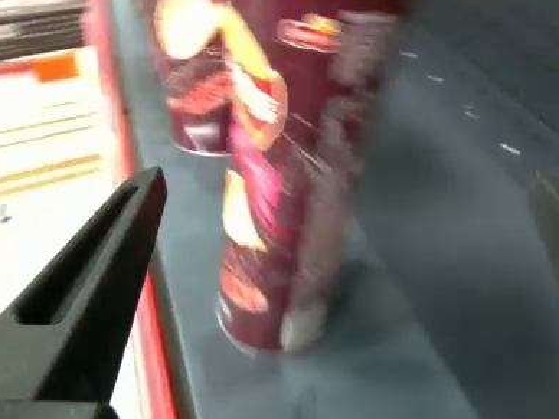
depth from camera for the surface at 556,239
Measure in centimetres.
10.3 cm from the camera.
What's the depth to the surface at 49,2 in centimetres?
The camera is 70.1 cm from the surface at 49,2.
Does the gap between the lens and the surface at 538,369 exceed 20 cm? Write 1 for yes and 0 for no.
1
Which has the lower depth value, the surface at 261,102 or the surface at 373,385?
Pretty sure it's the surface at 261,102.
For this image, determine the depth of the surface at 188,249. Measure in centimetres.
31.4 cm.
what depth is the surface at 476,418 at
Measure in centimetres.
Its depth is about 24.2 cm.
Any idea how far the surface at 49,2 is from the surface at 476,418 in centimetres?
roughly 75.5 cm
